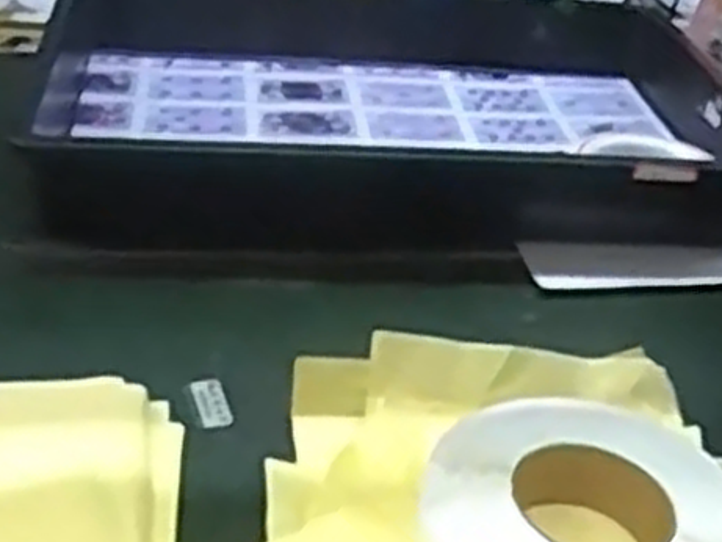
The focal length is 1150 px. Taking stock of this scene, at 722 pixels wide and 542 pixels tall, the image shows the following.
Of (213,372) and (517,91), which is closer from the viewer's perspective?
(213,372)

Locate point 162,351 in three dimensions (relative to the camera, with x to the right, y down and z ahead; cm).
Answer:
(-11.9, 4.8, 70.5)

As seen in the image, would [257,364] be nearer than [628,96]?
Yes

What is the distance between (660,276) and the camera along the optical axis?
2.695ft

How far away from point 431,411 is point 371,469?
0.069 m

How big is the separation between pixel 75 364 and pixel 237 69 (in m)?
0.459

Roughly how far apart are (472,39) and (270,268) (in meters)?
0.424

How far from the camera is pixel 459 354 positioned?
0.677 meters

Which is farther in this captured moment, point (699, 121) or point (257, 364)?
point (699, 121)

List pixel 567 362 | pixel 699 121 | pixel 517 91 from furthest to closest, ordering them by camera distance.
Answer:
pixel 517 91 > pixel 699 121 > pixel 567 362

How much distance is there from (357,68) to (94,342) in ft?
1.600

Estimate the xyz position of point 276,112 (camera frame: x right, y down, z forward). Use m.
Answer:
(-0.073, -0.138, 1.001)

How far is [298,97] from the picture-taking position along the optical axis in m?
1.033

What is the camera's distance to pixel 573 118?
41.29 inches

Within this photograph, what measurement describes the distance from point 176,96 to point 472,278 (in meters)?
0.362

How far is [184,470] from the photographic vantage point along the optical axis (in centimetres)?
62.4

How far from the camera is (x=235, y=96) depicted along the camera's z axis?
102.6 centimetres

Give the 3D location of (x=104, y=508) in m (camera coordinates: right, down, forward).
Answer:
(-0.125, 0.116, 0.574)

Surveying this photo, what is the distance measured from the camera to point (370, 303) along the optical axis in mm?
764

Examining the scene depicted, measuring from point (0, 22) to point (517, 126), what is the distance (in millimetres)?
1688

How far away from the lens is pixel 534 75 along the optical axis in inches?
43.81

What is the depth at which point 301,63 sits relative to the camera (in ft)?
3.586

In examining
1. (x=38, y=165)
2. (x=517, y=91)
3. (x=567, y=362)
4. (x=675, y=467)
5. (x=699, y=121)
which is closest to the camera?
(x=675, y=467)
